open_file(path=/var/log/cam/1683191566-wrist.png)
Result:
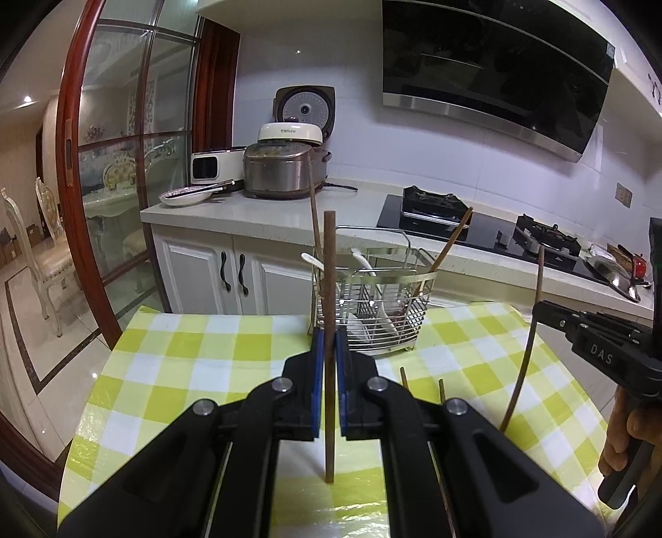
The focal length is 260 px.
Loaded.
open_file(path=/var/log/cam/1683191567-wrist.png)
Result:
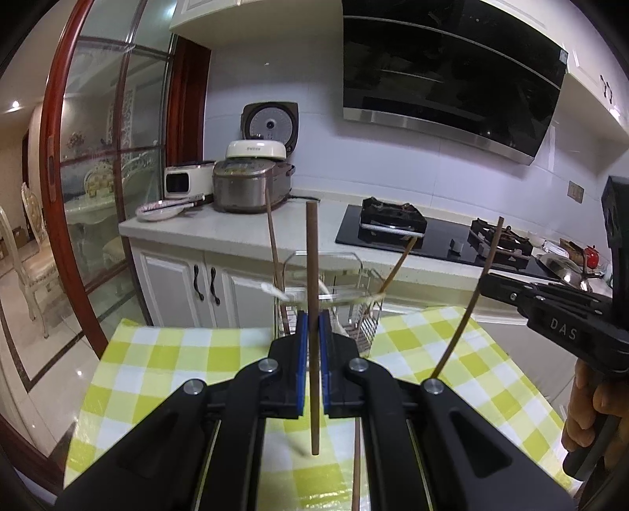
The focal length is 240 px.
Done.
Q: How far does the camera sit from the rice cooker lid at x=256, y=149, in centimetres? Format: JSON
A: {"answer_cm": 72.8}
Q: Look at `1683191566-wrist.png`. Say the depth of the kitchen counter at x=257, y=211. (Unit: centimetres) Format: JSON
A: {"answer_cm": 66.3}
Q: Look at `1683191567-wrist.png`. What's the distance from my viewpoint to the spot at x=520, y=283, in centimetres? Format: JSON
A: {"answer_cm": 13.2}
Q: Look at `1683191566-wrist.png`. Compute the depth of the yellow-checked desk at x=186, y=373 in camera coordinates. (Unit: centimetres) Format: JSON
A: {"answer_cm": 29.7}
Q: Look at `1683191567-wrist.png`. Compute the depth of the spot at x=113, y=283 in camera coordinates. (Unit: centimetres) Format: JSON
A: {"answer_cm": 80.2}
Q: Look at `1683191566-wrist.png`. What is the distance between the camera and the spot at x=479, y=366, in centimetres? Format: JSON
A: {"answer_cm": 34.3}
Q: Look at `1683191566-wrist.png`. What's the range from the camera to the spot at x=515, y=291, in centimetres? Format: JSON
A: {"answer_cm": 49.1}
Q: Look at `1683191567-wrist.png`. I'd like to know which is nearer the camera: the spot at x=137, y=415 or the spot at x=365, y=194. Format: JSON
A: {"answer": "spot at x=137, y=415"}
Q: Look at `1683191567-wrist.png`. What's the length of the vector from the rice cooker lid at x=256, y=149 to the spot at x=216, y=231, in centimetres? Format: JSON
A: {"answer_cm": 30.8}
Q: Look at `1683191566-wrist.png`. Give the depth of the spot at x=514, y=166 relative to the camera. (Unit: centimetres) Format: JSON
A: {"answer_cm": 81.0}
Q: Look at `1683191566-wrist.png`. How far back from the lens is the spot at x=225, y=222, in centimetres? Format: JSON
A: {"answer_cm": 60.3}
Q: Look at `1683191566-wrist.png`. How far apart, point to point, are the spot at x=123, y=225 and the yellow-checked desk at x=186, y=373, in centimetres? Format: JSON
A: {"answer_cm": 82.8}
